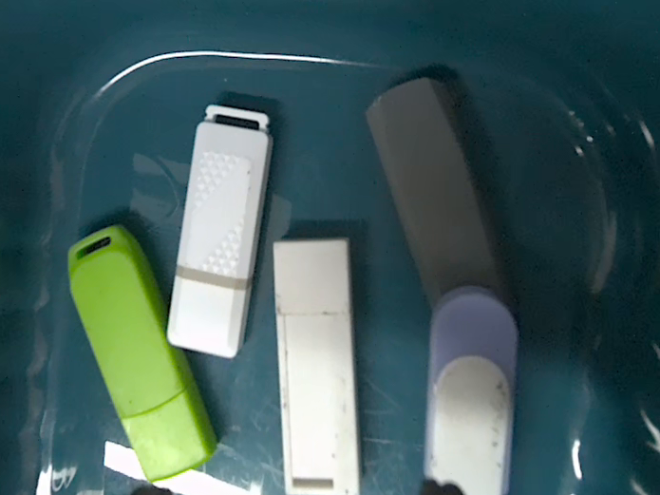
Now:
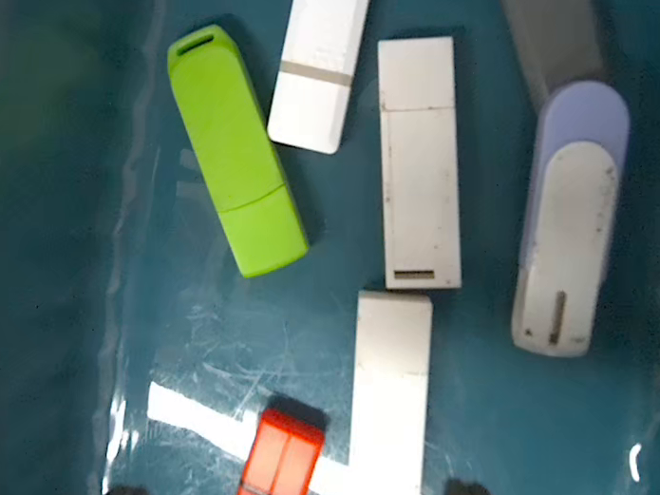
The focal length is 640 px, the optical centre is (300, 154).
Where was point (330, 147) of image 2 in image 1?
[230, 351]
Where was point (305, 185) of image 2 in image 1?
[208, 386]
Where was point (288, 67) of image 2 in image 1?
[183, 272]
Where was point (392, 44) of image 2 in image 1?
[287, 245]
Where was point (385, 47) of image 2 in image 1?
[279, 250]
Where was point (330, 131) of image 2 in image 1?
[229, 334]
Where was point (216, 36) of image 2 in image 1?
[114, 238]
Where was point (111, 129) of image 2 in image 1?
[15, 334]
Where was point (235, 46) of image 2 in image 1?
[133, 245]
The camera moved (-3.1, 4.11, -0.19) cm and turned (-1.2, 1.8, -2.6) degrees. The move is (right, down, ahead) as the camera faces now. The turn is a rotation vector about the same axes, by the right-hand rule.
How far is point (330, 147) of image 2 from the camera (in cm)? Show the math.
Same point in image 1: (230, 351)
Lens distortion: small, but non-square pixels can throw off triangulation
Depth by eye ≈ 15.5 cm
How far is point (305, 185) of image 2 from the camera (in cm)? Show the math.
Same point in image 1: (208, 386)
Lens distortion: small, but non-square pixels can throw off triangulation
Depth by eye ≈ 16.2 cm
